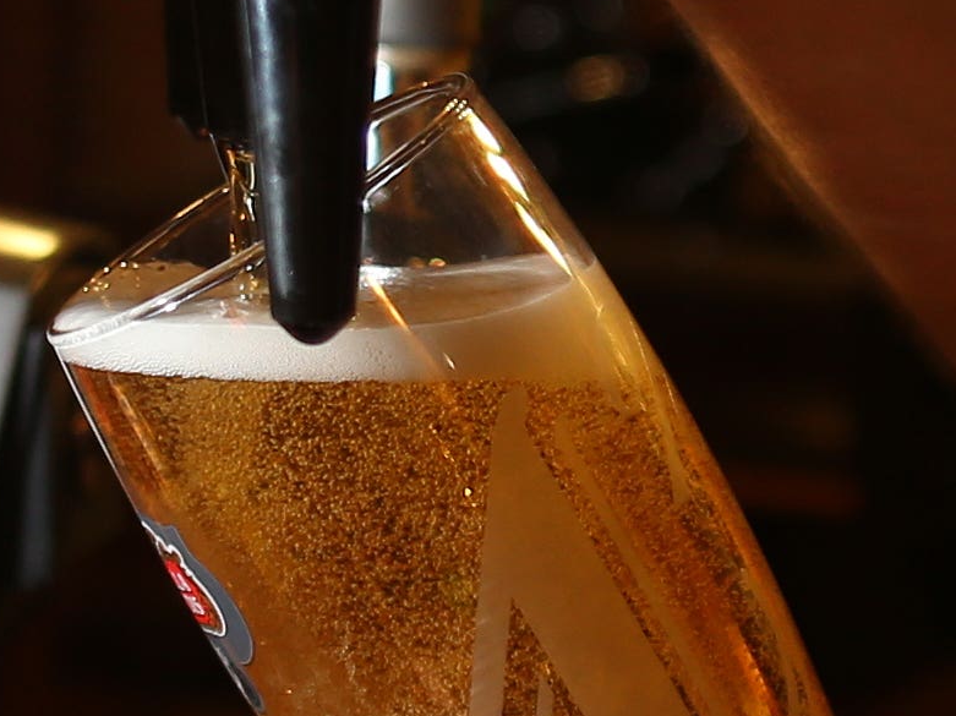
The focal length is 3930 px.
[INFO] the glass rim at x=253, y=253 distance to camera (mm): 615
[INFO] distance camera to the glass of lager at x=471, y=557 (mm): 621
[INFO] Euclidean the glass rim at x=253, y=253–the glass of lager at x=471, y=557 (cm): 6
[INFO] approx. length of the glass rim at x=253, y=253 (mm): 82
